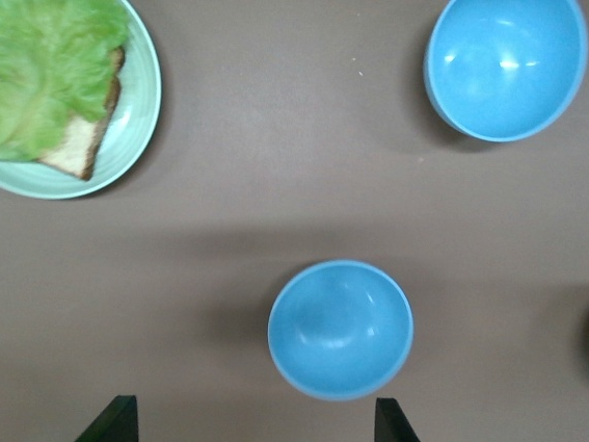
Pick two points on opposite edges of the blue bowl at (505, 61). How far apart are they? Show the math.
Physical size ≈ 13.7 cm
Edge pixels: (424, 70), (584, 70)
Size in the image = 584 − 424 = 160 px
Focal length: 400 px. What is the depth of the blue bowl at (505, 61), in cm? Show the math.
Depth = focal length × physical size ÷ size in the image = 400 × 13.7 ÷ 160 = 34.2 cm
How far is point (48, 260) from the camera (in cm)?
39.3
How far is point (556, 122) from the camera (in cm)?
38.9
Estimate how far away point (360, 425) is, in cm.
44.7
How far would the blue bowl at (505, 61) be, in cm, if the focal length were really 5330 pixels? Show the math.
Depth = focal length × physical size ÷ size in the image = 5330 × 13.7 ÷ 160 = 456.4 cm
